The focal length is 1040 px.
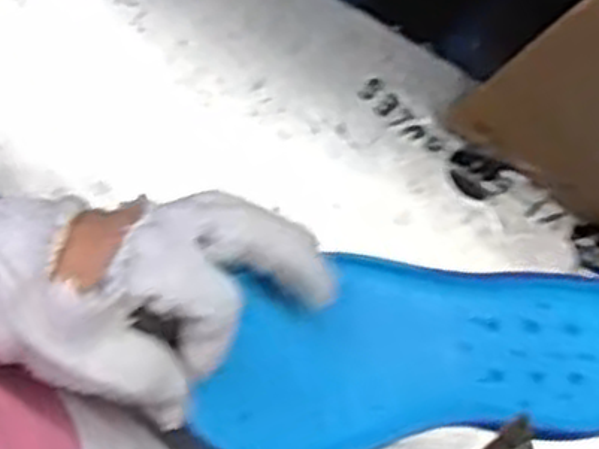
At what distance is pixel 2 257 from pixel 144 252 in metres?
0.06

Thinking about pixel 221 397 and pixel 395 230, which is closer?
pixel 221 397

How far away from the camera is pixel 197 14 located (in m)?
0.56

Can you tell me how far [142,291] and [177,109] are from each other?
0.554ft

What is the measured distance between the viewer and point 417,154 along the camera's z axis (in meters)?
0.57

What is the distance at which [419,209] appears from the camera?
566mm

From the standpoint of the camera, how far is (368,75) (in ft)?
1.87

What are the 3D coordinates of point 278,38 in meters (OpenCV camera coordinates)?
(-0.011, -0.102, 0.566)

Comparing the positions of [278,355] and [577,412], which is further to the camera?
[577,412]

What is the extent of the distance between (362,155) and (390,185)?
0.02 metres

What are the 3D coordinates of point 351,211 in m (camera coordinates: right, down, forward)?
(0.027, -0.008, 0.564)

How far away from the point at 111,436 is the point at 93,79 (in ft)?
0.63

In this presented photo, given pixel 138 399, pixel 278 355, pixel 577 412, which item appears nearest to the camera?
pixel 138 399

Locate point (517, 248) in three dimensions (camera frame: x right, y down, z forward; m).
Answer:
(0.112, 0.011, 0.574)

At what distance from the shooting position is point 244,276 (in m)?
0.48

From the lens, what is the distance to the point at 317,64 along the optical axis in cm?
56.9

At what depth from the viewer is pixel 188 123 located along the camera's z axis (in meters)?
0.56

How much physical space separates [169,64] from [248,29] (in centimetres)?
4.7

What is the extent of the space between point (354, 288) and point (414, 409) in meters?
0.06

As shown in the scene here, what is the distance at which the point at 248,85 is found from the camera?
0.56 meters

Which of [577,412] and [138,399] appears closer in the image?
[138,399]

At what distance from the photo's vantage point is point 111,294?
1.308 ft

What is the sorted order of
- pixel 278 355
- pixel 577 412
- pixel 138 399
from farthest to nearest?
pixel 577 412 → pixel 278 355 → pixel 138 399
